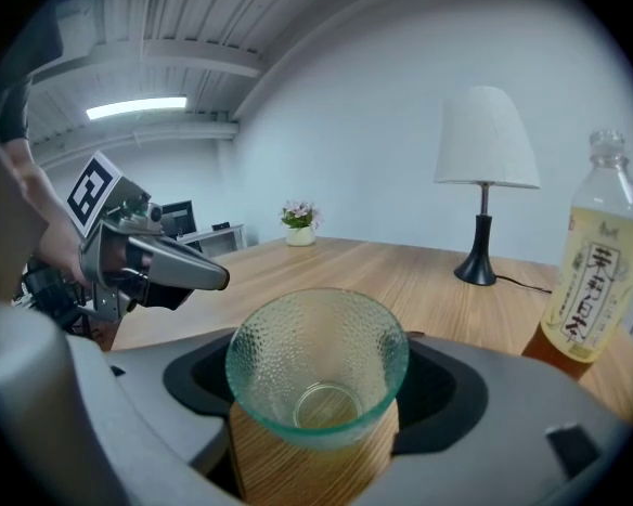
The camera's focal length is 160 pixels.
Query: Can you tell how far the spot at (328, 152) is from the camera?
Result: 1253mm.
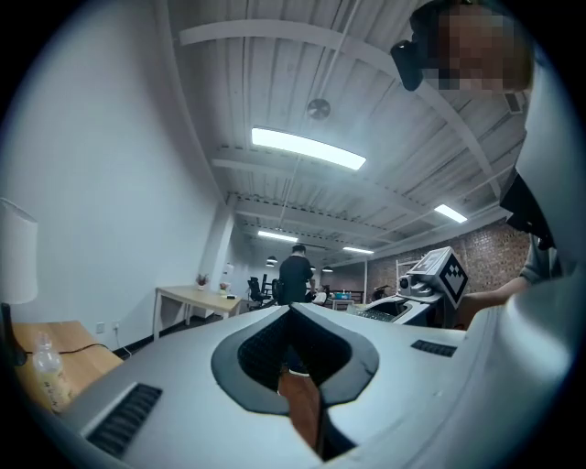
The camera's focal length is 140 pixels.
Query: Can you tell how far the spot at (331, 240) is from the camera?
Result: 4890mm.
